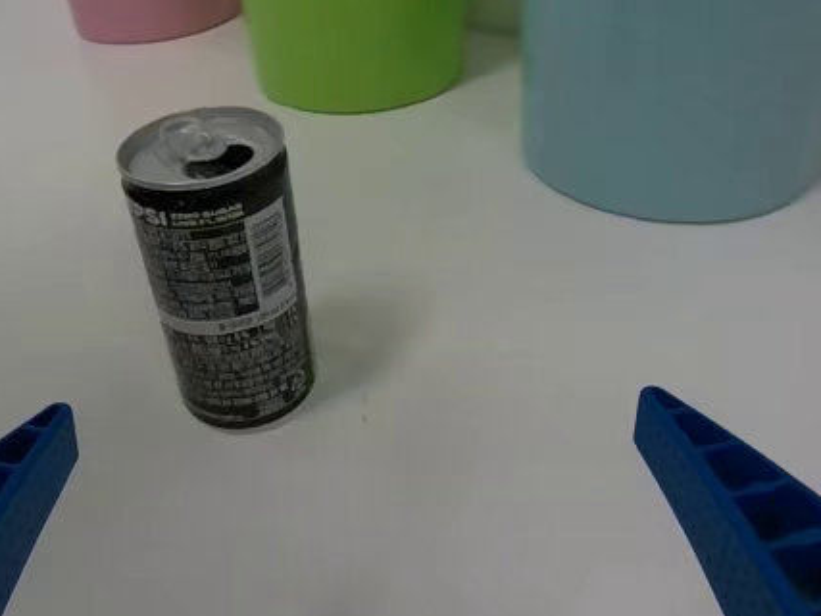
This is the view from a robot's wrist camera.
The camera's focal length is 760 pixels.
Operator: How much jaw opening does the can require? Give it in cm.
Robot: Roughly 4.8 cm.
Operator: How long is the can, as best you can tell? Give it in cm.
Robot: Best guess, 11.2 cm.
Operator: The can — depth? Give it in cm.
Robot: Its depth is about 23.1 cm.
